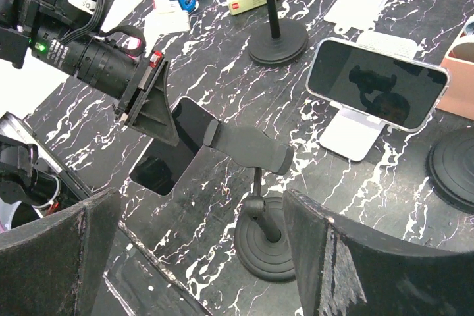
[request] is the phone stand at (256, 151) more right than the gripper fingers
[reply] Yes
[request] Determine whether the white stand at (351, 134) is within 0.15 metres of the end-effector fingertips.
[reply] No
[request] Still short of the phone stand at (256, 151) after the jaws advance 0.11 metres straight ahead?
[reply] No
